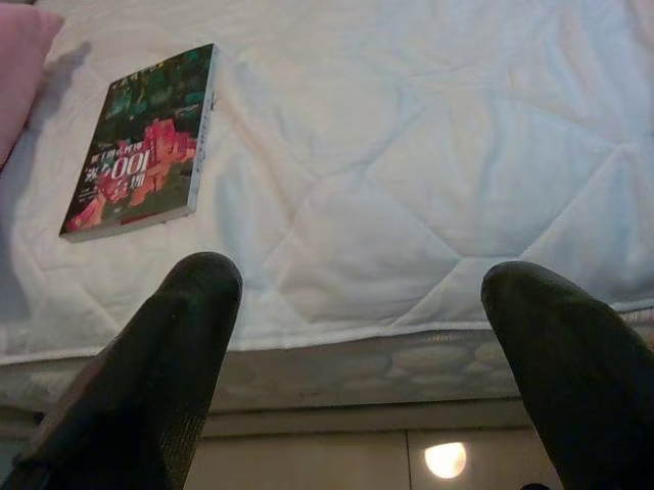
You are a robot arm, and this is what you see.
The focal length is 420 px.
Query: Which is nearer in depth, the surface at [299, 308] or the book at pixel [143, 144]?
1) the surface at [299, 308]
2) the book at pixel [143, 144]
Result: 1) the surface at [299, 308]
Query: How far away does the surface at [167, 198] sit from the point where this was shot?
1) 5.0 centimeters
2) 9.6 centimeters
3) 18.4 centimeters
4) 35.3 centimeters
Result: 4) 35.3 centimeters
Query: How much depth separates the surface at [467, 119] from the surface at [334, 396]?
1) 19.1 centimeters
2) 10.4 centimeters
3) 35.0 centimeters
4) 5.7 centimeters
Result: 1) 19.1 centimeters
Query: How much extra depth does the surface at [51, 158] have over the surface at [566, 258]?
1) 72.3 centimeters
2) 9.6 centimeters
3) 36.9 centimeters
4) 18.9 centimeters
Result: 4) 18.9 centimeters
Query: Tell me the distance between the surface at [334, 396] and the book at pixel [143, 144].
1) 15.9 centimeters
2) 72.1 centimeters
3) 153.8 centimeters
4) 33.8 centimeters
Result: 4) 33.8 centimeters
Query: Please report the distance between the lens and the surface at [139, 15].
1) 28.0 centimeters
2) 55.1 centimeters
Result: 2) 55.1 centimeters
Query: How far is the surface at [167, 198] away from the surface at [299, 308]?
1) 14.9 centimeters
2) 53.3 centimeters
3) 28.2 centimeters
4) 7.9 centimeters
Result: 1) 14.9 centimeters
